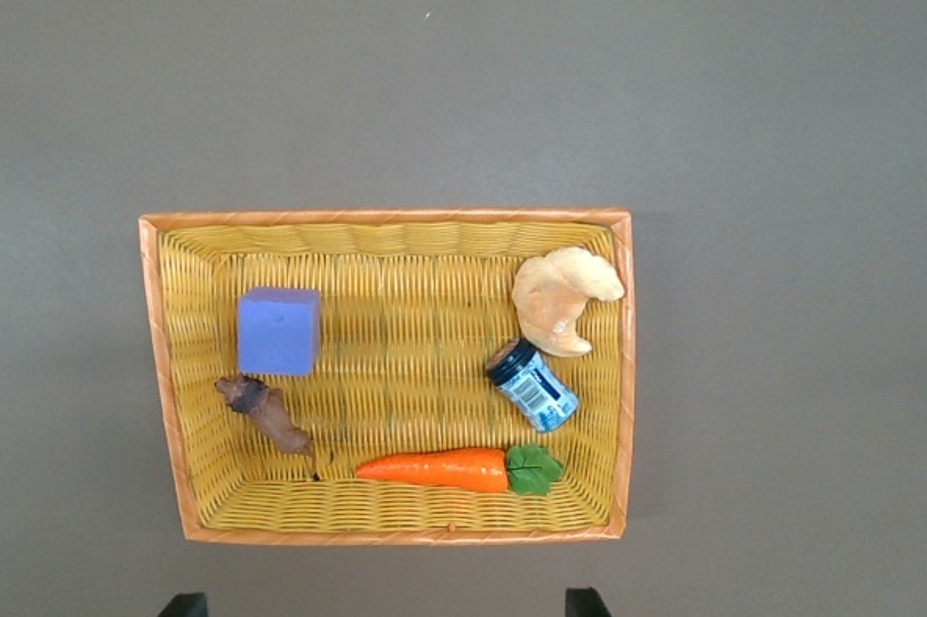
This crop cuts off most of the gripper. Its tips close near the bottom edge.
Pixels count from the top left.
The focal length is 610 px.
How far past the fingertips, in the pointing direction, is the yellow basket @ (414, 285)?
Roughly 39.4 centimeters ahead of the tips.
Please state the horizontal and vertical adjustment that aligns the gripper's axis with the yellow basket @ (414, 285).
You'd move 0.1 centimeters to the right and 9.8 centimeters up.
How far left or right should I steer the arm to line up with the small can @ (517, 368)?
Close to 8.9 centimeters to the right.
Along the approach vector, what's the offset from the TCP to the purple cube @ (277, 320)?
Close to 34.4 centimeters.
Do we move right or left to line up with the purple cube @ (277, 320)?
I'd say left.
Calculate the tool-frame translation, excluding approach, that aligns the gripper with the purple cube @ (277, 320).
To center the purple cube @ (277, 320) on the tool axis, the gripper moves 11.0 centimeters to the left and 6.8 centimeters up.
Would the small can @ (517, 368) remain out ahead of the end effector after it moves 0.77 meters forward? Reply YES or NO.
NO
